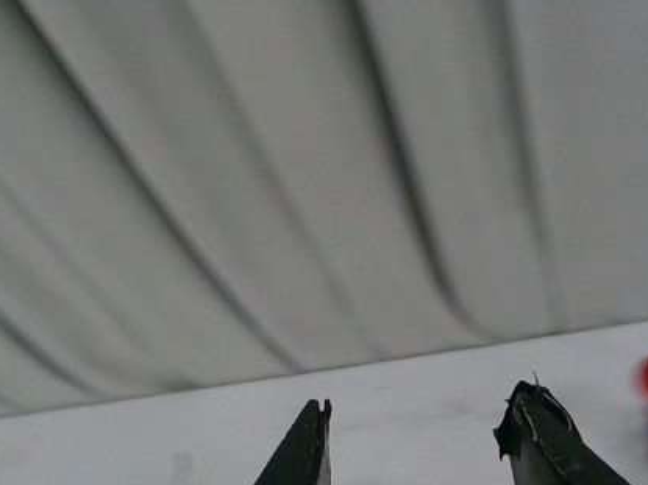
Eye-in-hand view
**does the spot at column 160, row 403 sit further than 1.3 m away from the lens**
No.

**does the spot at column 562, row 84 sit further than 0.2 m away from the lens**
Yes.

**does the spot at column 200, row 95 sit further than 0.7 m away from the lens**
No.

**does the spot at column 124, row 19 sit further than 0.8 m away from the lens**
No.

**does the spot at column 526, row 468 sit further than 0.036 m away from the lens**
Yes.

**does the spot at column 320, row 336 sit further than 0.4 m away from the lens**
Yes.

